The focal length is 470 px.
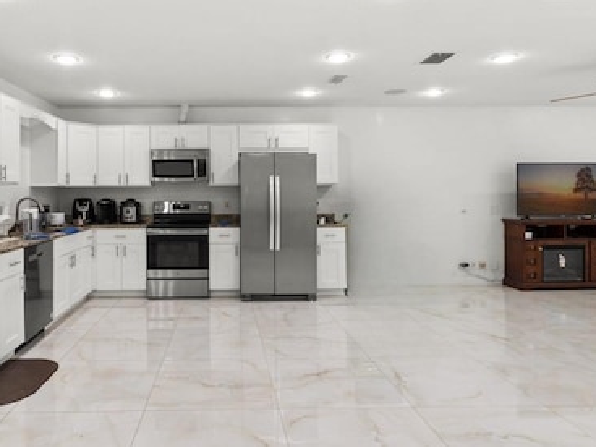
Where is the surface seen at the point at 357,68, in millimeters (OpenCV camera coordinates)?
(548, -1516, 4607)

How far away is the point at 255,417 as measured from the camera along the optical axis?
2754 mm

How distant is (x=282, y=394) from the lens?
3.09 meters

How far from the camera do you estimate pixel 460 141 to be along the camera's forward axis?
6880mm

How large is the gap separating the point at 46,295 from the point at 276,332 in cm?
216

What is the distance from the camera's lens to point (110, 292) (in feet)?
18.7

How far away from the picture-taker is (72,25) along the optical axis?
3.06 meters

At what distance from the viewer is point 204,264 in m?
5.78

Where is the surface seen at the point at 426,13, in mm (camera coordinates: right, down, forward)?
(848, -1428, 3253)

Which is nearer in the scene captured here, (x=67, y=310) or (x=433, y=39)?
(x=433, y=39)

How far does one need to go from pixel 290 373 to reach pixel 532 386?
1.60 meters

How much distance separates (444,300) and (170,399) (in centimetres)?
400

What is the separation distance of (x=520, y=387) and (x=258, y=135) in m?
3.92

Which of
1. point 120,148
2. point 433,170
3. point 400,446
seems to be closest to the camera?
point 400,446

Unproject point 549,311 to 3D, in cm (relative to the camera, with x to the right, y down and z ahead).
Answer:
(265, 93, 556)

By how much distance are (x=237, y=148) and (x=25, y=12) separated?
132 inches

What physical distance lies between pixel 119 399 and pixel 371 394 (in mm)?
1620

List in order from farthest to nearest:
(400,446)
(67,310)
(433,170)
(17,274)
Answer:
(433,170)
(67,310)
(17,274)
(400,446)

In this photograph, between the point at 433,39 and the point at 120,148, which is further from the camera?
the point at 120,148

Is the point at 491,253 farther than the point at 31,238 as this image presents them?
Yes

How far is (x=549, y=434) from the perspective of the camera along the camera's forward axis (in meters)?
2.77

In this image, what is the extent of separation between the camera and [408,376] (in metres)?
3.52

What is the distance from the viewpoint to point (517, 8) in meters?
3.26
